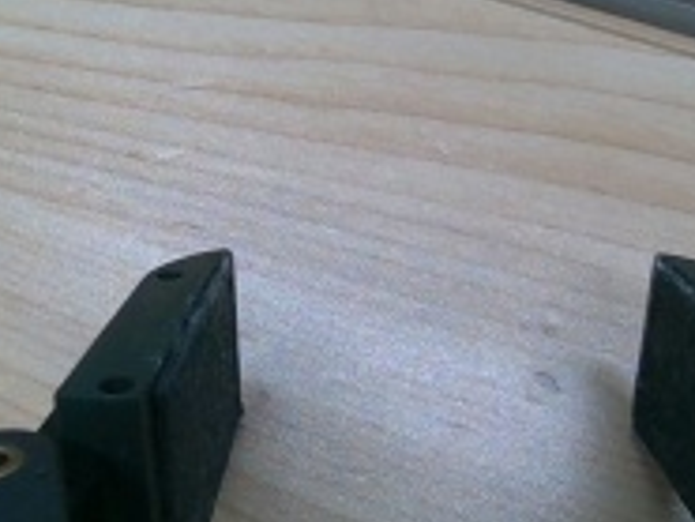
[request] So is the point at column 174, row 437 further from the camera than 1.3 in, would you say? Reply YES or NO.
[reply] YES
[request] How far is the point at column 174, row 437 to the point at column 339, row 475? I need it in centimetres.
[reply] About 3.7 cm, straight-line.
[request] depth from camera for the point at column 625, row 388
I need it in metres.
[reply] It's about 0.106 m away.
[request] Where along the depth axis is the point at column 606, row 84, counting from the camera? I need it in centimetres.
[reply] The camera is 13.4 cm from the point at column 606, row 84.
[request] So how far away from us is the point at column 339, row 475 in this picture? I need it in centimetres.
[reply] Roughly 10.1 cm from the viewpoint.
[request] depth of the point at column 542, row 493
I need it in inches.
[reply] Somewhere near 3.9 in.
